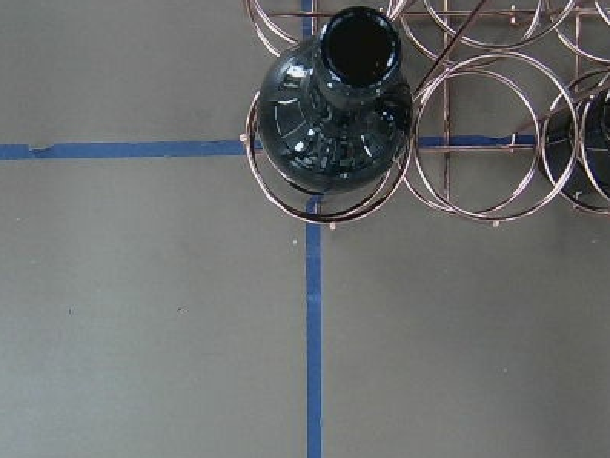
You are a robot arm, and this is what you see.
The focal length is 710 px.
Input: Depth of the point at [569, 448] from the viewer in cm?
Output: 50.0
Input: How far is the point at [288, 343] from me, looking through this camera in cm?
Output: 49.0
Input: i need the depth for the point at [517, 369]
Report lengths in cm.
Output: 49.5
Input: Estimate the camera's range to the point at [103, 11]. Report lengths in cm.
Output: 47.1
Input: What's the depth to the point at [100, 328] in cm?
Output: 48.5
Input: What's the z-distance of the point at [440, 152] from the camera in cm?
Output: 48.2
